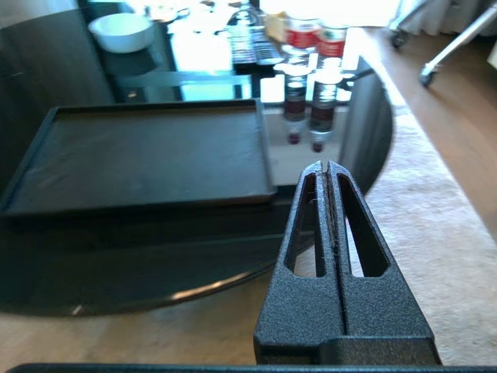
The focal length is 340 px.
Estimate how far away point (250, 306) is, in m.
0.83
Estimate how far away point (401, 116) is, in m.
1.43
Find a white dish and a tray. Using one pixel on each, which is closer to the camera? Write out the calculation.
White dish: pixel (121, 30), depth ≈ 78.1 cm
Tray: pixel (119, 157), depth ≈ 51.3 cm
Comparison: 51.3 < 78.1
Closer: tray
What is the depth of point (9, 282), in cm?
36.8
